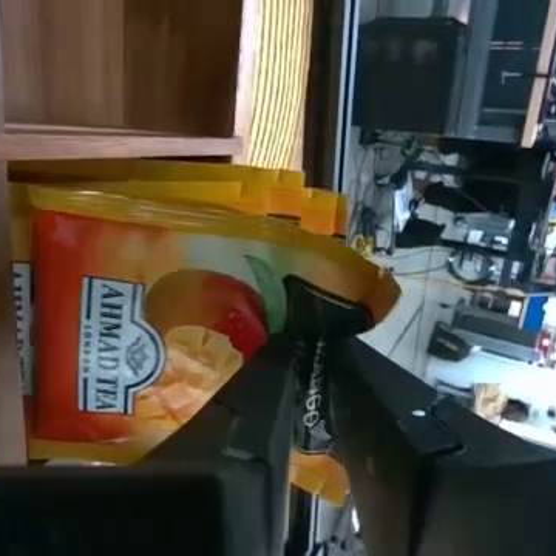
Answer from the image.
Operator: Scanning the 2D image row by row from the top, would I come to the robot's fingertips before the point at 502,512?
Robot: Yes.
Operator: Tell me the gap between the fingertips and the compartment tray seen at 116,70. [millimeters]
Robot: 98 mm in a straight line.
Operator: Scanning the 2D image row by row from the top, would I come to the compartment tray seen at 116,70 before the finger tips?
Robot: Yes.
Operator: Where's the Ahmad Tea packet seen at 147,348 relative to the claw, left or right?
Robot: The answer is left.
